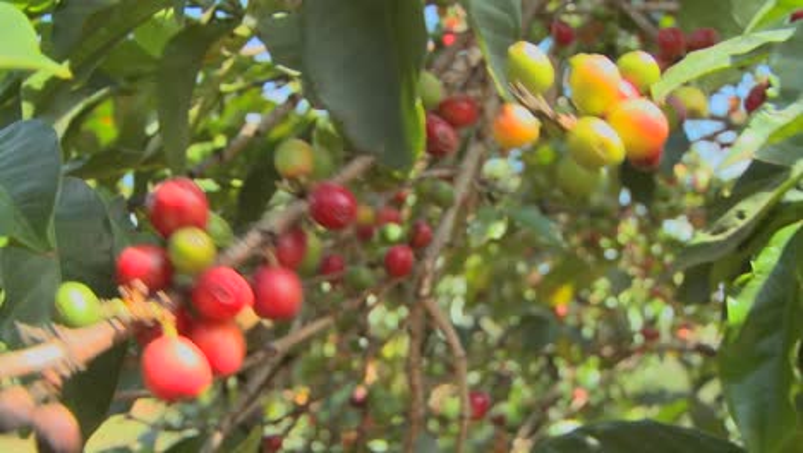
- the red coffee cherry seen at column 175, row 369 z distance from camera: 13 in.
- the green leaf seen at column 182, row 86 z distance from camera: 18 in.
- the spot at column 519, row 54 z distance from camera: 15 in.
